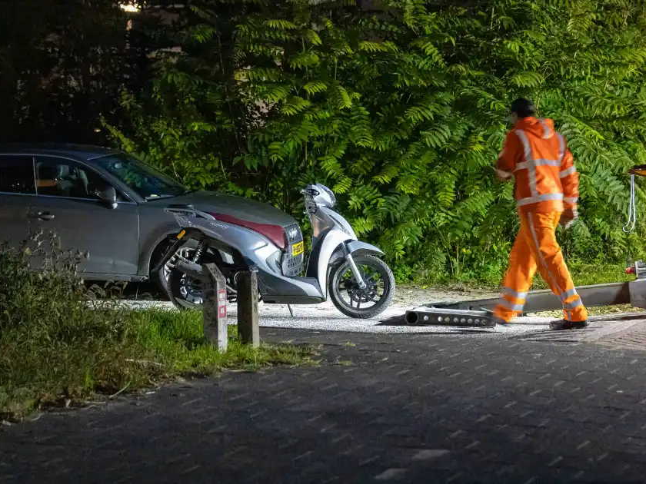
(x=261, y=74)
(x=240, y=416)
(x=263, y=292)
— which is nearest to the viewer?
(x=240, y=416)

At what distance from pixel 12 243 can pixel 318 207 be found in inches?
119

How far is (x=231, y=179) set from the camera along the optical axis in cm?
1426

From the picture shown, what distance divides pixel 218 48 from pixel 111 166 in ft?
10.4

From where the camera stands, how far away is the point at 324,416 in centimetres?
655

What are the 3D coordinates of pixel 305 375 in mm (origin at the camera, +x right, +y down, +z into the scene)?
(-115, 883, 7793)

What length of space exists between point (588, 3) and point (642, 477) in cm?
983

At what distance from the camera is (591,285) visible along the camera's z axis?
440 inches

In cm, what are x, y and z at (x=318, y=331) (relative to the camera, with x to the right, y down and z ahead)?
(-4, 76, 993)

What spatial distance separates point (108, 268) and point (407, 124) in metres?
4.17

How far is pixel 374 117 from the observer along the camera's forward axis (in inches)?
557

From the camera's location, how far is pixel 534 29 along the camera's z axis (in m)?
13.8

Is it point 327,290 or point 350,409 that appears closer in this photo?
point 350,409

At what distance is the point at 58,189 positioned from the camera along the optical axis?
453 inches

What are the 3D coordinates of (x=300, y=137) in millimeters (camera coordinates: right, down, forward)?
(-262, -1211, 13579)

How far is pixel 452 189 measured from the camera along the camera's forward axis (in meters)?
13.7

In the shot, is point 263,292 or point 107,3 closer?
point 263,292

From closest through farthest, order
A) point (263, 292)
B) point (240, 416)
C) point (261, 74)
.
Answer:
1. point (240, 416)
2. point (263, 292)
3. point (261, 74)

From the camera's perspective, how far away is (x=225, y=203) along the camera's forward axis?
1142 cm

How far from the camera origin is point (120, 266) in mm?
11316

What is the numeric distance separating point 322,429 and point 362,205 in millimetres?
7862

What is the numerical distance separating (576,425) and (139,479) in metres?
2.37
